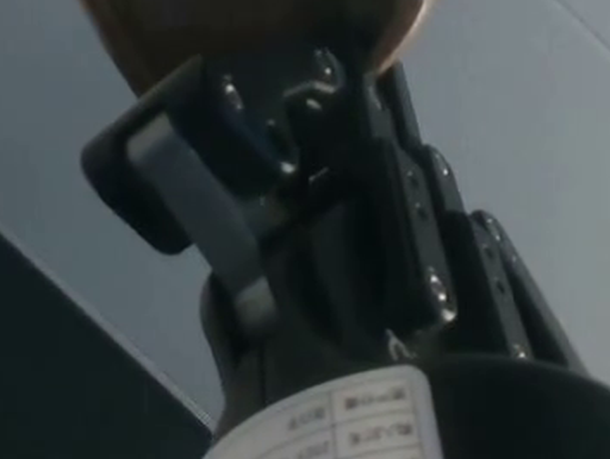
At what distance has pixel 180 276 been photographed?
4.536 feet

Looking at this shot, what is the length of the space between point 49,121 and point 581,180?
66.6 centimetres

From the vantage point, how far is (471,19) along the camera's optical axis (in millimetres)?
1260

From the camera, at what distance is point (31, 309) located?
147.3 cm

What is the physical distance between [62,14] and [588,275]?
72.5cm

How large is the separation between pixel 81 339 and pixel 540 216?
0.651 metres

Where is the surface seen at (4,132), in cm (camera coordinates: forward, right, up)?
(136.6, -39.9, 13.0)

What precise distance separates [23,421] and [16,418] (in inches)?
0.42

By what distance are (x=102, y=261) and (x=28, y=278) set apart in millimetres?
138

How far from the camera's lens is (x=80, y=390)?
1.474 m

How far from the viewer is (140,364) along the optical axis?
1510 mm

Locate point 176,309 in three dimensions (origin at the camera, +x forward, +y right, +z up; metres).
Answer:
(1.412, -0.174, -0.109)

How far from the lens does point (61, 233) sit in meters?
1.417

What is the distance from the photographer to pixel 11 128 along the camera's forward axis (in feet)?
4.461

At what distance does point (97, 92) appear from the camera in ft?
4.194

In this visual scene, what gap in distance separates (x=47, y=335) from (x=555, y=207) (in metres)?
0.712

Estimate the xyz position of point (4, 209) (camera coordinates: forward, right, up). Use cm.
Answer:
(143.6, -42.0, 2.7)

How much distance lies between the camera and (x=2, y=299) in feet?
4.809
